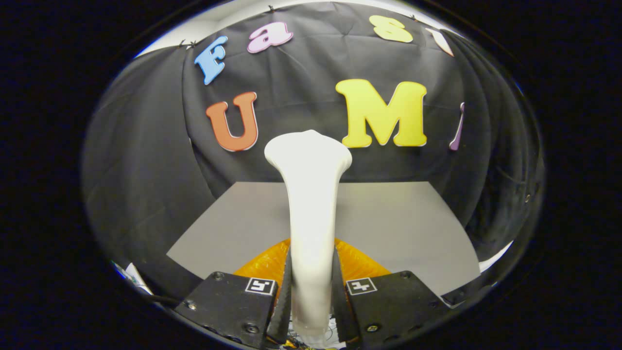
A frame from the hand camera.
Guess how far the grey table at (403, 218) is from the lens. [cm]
Around 24.3 centimetres.
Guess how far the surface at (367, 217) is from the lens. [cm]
Around 26.5 centimetres.
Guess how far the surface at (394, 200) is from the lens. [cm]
Around 29.1 centimetres.
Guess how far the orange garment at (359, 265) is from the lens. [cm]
Around 9.1 centimetres.
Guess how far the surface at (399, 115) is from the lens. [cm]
Around 50.5 centimetres.
